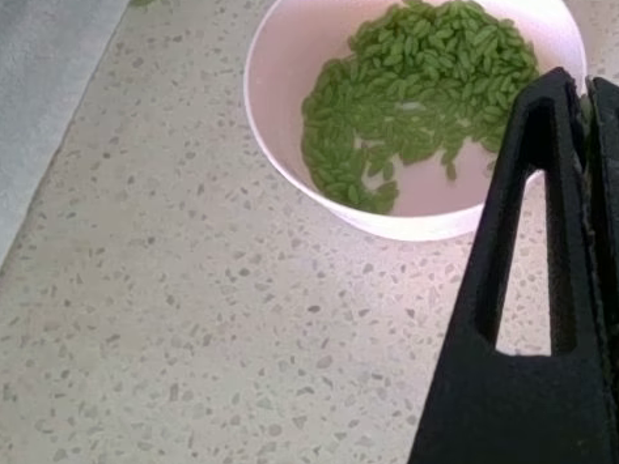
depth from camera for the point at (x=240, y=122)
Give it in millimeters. About 352 mm.
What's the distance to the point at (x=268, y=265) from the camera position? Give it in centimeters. About 32.7 cm.
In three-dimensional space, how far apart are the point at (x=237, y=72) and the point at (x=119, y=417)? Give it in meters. About 0.141 m.
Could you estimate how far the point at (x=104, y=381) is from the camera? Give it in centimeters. About 32.1 cm.
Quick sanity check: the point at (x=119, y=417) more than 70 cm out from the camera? No.
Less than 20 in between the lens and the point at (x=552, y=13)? Yes.
